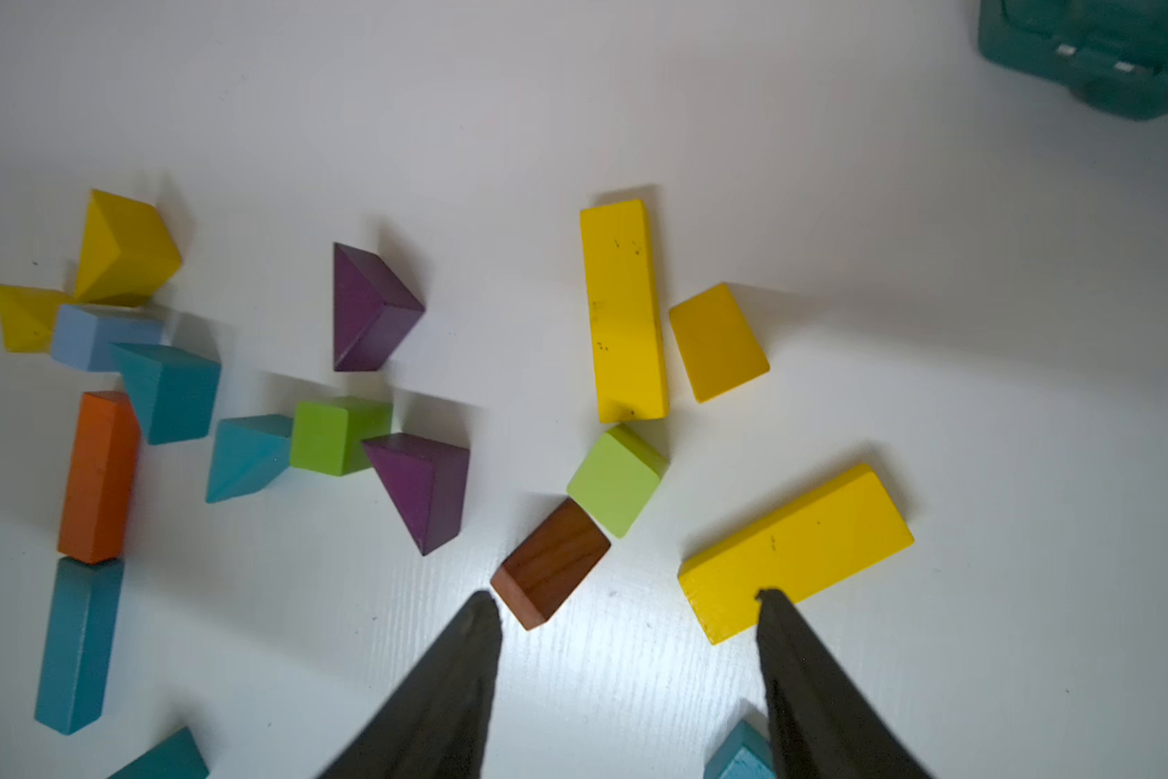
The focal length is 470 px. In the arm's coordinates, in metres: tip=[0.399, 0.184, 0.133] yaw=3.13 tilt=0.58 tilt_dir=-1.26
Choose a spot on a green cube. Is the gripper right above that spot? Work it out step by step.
Green cube: at (616, 479)
Where the gripper would land: (676, 496)
Offset right in the image ≈ -0.021 m
Offset up in the image ≈ 0.011 m
Image right, in the arm's axes = (cos(yaw), sin(yaw)) = (cos(3.13), sin(3.13)) = (-1.000, 0.012)
Image up, in the arm's axes = (-sin(yaw), cos(yaw)) = (-0.012, -1.000)
Move = offset right × image right + offset up × image up = -0.021 × (-1.000, 0.012) + 0.011 × (-0.012, -1.000) = (0.021, -0.011) m
Goal = tip + move = (0.399, 0.184) + (0.021, -0.011) = (0.420, 0.173) m
Distance to move = √(0.021² + (-0.011)²) = 0.024 m
Lined up (within 0.02 m)? 0.024 ≥ 0.02, so no
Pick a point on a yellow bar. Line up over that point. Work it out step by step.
Yellow bar: at (838, 529)
Where the gripper would land: (676, 496)
Offset right in the image ≈ 0.066 m
Offset up in the image ≈ -0.005 m
Image right, in the arm's axes = (cos(yaw), sin(yaw)) = (cos(3.13), sin(3.13)) = (-1.000, 0.012)
Image up, in the arm's axes = (-sin(yaw), cos(yaw)) = (-0.012, -1.000)
Move = offset right × image right + offset up × image up = 0.066 × (-1.000, 0.012) + (-0.005) × (-0.012, -1.000) = (-0.066, 0.006) m
Goal = tip + move = (0.399, 0.184) + (-0.066, 0.006) = (0.333, 0.190) m
Distance to move = √((-0.066)² + 0.006²) = 0.066 m
Lined up already (within 0.02 m)? 0.066 ≥ 0.02, so no
